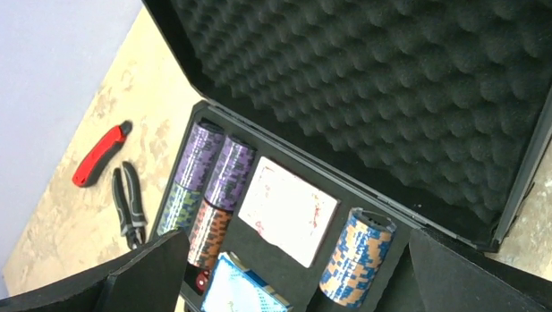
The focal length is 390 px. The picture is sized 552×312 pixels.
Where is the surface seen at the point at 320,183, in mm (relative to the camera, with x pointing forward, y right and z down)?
(337, 39, 24)

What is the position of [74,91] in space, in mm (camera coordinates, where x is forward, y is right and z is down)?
(660, -331, -107)

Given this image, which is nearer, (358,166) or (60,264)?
(358,166)

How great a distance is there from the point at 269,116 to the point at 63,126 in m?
0.486

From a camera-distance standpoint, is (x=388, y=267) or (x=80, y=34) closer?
(x=388, y=267)

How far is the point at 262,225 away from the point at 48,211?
58.4 centimetres

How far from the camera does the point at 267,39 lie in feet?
0.966

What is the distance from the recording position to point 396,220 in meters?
0.294

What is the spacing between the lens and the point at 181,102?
0.540 m

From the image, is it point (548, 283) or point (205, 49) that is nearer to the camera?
point (548, 283)

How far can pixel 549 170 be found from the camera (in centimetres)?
27.5

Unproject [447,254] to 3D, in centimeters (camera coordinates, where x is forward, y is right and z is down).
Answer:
(10.8, 4.9, 2.8)

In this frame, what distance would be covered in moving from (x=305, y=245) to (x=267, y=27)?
0.182m

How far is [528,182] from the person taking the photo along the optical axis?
0.187m

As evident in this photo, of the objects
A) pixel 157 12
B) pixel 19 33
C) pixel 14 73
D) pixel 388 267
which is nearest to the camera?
pixel 388 267

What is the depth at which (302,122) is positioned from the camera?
34.4 centimetres

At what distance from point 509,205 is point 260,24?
202 mm

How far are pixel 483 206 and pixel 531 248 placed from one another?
74mm

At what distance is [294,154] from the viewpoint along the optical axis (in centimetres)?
35.4

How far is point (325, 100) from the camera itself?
29.6 cm

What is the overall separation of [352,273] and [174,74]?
0.384 metres

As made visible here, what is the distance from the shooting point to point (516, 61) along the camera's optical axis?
0.157m

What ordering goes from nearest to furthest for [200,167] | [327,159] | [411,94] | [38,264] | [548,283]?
[548,283] < [411,94] < [327,159] < [200,167] < [38,264]
